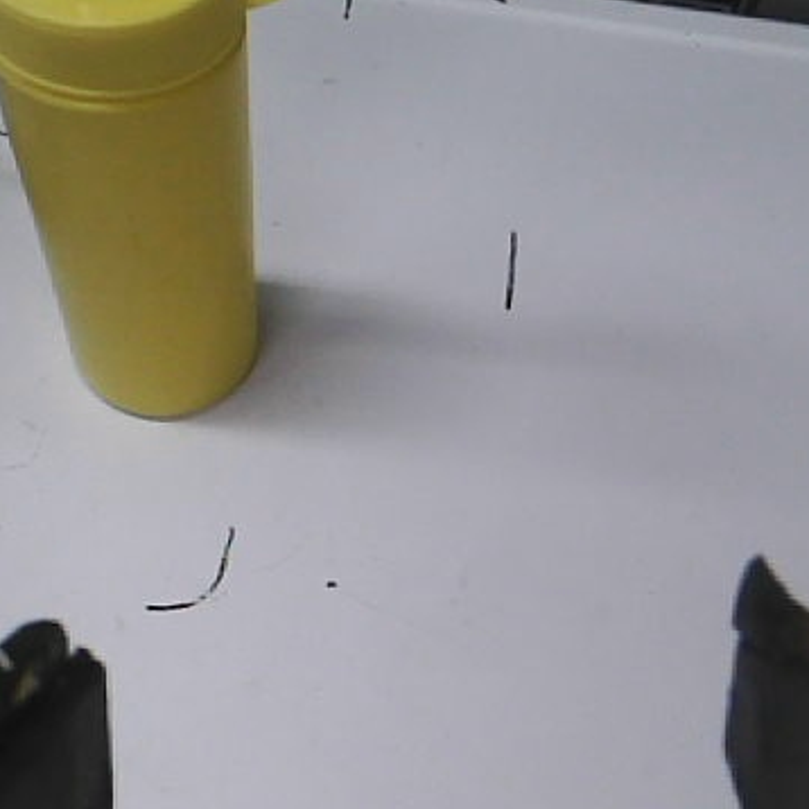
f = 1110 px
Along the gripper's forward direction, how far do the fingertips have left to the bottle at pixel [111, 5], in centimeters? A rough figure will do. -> Approx. 16 cm.
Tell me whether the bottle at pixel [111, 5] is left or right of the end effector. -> Left.
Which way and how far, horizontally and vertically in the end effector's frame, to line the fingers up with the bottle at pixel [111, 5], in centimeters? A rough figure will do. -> Left by 6 cm and up by 6 cm.
